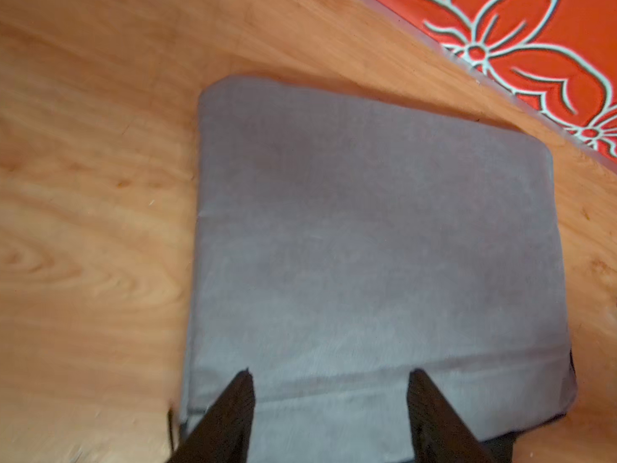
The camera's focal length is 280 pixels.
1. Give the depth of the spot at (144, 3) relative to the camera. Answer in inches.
About 9.5 in.
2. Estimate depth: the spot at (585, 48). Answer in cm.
About 30.7 cm.
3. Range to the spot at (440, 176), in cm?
About 27.4 cm.
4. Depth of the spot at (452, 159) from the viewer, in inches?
About 11.1 in.
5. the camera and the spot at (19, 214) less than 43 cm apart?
Yes.
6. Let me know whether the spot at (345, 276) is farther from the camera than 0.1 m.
Yes.
